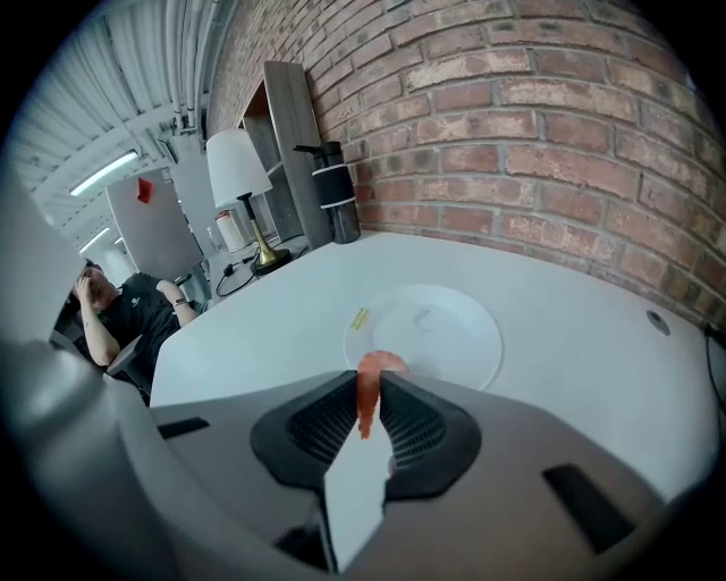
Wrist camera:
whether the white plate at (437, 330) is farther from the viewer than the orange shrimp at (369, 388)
yes
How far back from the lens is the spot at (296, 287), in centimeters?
Approximately 29.7 centimeters.
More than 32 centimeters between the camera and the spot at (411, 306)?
no
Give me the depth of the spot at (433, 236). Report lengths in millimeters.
The spot at (433, 236) sits about 375 millimeters away.
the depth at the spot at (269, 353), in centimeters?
I'd estimate 17.9 centimeters.
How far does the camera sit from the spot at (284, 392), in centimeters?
The depth is 6.8 centimeters.
